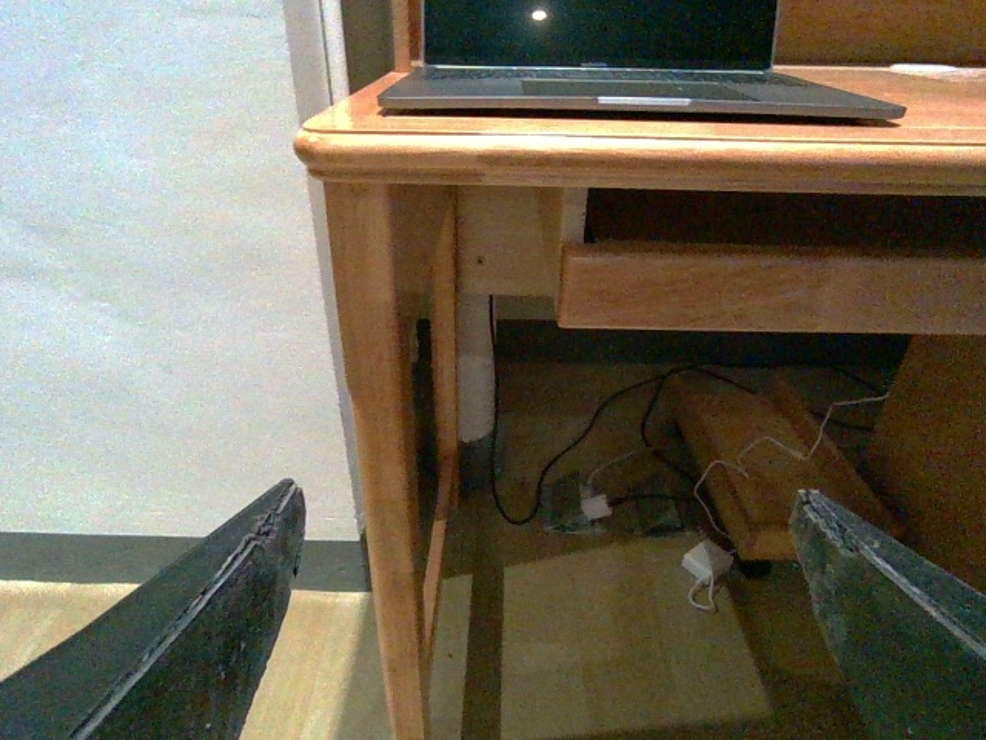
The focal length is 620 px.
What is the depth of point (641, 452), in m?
1.24
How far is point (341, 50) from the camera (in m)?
0.58
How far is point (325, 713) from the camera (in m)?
0.79
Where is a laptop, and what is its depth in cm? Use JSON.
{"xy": [689, 57], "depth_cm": 51.7}
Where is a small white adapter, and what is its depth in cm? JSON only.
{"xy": [706, 561], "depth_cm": 98.5}
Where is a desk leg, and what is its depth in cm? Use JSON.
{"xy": [385, 227], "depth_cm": 34.2}
